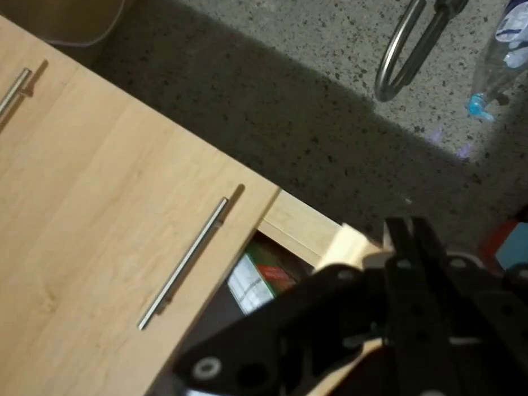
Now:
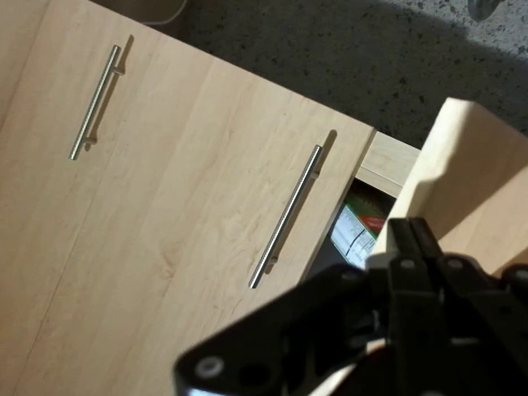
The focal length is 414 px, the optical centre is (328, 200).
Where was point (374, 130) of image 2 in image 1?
[279, 189]
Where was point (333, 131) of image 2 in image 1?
[241, 186]
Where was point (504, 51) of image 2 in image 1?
[402, 127]
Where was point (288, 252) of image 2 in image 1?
[183, 294]
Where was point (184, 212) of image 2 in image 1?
[78, 246]
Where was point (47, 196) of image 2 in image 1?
out of view
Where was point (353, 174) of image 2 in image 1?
[256, 227]
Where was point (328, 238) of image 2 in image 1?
[225, 283]
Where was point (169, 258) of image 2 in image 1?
[53, 292]
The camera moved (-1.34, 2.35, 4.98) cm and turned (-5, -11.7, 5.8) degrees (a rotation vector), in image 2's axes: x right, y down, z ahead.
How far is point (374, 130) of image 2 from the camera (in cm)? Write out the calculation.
Same point in image 1: (279, 189)
Lens distortion: small
Without the rotation = (279, 189) rotated by (5, 11.7, -5.8) degrees = (361, 153)
Parallax in y = 153 - 130 = 23 px
Pixels from centre = 153 - 200 = -47 px
Depth = (focal length × move down - pixels from centre × move ahead) / parallax = (414 × 2.35 - (-47) × 4.98) / 23 = (972.9 - (-234.06)) / 23 = 1206.96 / 23 = 52.5 cm
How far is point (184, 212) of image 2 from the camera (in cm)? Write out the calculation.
Same point in image 1: (78, 246)
Lens distortion: small
Without the rotation = (78, 246) rotated by (5, 11.7, -5.8) degrees = (187, 226)
Parallax in y = 226 - 212 = 14 px
Pixels from centre = 226 - 200 = 26 px
Depth = (focal length × move down - pixels from centre × move ahead) / parallax = (414 × 2.35 - 26 × 4.98) / 14 = (972.9 - 129.48) / 14 = 843.42 / 14 = 60.2 cm
